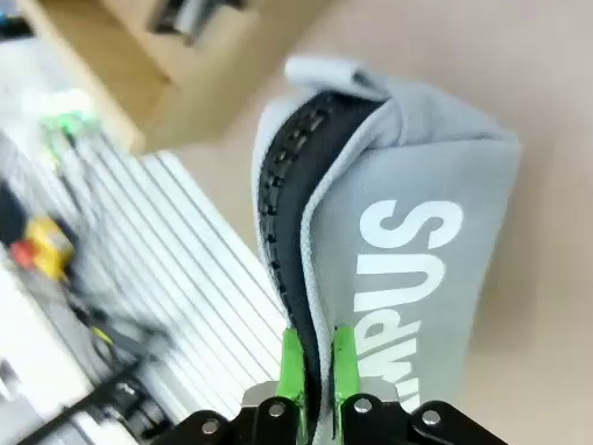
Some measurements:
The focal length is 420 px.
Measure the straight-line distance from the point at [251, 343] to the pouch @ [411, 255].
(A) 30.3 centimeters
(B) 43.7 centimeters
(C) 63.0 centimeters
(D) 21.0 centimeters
(B) 43.7 centimeters
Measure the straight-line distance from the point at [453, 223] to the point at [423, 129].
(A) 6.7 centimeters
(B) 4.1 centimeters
(B) 4.1 centimeters
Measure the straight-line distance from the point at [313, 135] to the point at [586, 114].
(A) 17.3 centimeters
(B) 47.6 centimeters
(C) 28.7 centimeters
(A) 17.3 centimeters
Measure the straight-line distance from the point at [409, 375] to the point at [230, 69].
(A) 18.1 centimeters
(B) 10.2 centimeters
(A) 18.1 centimeters
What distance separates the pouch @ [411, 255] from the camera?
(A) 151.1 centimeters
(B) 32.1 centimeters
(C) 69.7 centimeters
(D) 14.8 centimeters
(D) 14.8 centimeters
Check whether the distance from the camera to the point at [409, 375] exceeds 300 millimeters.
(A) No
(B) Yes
(A) No
